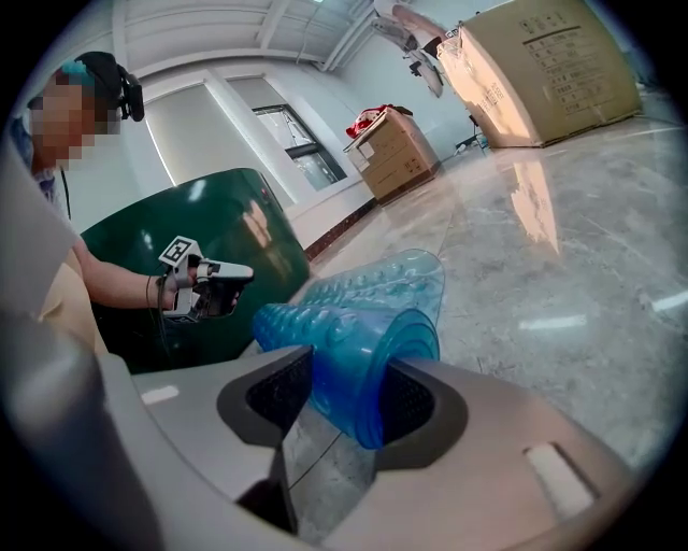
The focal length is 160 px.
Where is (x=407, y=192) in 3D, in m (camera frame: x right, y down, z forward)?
(0.435, -0.539, 1.038)

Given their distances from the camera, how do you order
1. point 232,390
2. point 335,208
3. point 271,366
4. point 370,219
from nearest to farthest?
1. point 232,390
2. point 271,366
3. point 370,219
4. point 335,208

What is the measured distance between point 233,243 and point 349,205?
1222mm

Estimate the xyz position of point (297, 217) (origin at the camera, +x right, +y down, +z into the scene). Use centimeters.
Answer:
(-36.2, -38.8, 117.4)

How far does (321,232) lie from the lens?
1277 millimetres

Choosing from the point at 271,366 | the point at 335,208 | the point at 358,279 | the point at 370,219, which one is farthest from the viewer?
the point at 335,208

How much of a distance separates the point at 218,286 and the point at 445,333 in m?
0.353

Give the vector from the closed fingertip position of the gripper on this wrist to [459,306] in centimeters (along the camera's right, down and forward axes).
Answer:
(11.5, -1.8, 2.8)

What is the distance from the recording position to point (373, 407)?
0.085 m

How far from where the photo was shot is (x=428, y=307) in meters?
0.162

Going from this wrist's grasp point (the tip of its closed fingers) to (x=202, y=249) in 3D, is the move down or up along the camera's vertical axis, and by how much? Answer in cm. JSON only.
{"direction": "up", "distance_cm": 11.2}

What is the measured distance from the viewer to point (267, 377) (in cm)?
6.3

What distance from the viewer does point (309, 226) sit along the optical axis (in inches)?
48.13

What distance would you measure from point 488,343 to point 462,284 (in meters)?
0.076

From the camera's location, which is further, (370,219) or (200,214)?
(370,219)

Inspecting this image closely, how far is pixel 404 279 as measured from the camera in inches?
9.05

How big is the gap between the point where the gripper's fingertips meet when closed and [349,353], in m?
0.015

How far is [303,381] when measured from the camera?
9.4cm

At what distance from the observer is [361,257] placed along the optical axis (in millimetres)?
475

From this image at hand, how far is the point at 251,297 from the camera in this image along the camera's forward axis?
47.8 cm

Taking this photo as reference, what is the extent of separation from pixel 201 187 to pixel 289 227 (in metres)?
0.363

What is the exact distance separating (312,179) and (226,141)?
40.64 inches

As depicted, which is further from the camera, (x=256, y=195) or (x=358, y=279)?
(x=256, y=195)

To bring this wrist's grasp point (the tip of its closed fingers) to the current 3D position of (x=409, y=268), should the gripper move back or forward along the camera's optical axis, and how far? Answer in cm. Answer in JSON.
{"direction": "forward", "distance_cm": 13.8}

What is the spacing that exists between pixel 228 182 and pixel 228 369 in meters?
0.625

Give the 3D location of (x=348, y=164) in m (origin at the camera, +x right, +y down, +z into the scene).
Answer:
(0.041, -1.246, 1.742)

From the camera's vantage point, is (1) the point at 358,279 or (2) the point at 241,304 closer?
(1) the point at 358,279
